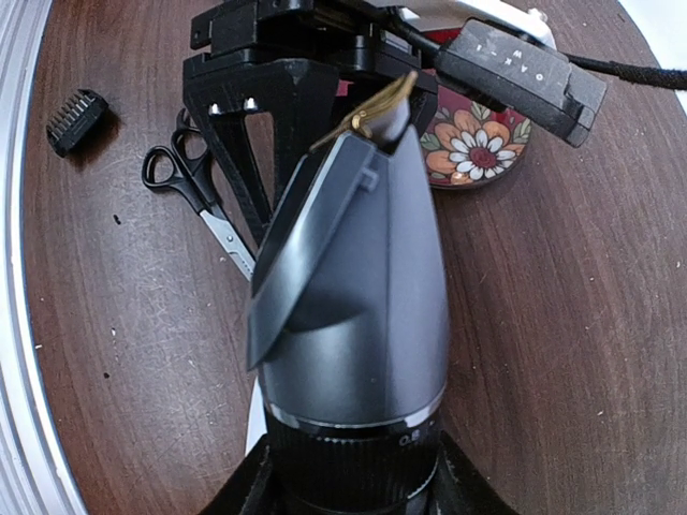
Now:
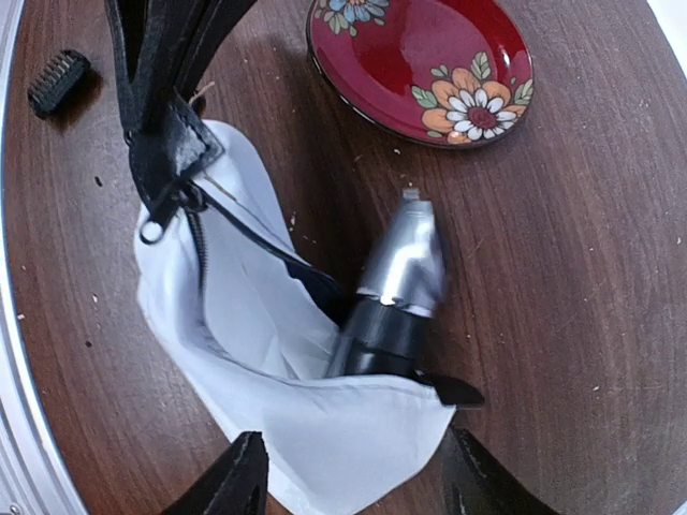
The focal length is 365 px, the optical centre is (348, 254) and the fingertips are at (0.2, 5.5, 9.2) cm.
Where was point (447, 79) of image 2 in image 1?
[449, 122]
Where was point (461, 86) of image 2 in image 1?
[462, 127]
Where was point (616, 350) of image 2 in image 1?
[619, 375]
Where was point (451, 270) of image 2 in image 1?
[456, 304]
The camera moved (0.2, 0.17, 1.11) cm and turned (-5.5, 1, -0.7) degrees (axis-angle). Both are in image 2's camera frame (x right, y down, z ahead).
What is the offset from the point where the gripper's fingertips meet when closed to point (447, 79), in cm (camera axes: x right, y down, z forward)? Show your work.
Match in image 1: (449, 122)
Lens distortion: too large to triangulate
Depth by eye ≈ 21.5 cm
Right of the camera ≈ 6.5 cm
Down from the camera ≈ -11.5 cm
Offset = (right, down, depth) − fingertips = (6.5, -11.5, 21.5) − (0.2, 5.5, 9.2) = (6.3, -17.0, 12.3) cm
Between the fingers? no
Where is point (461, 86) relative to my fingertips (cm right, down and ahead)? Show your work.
Match in image 1: (462, 127)
Lens distortion: too large to triangulate
Depth by eye ≈ 21.6 cm
Right of the camera ≈ 7.4 cm
Down from the camera ≈ -11.2 cm
Offset = (right, down, depth) − fingertips = (7.4, -11.2, 21.6) − (0.2, 5.5, 9.2) = (7.2, -16.7, 12.4) cm
Between the fingers? no
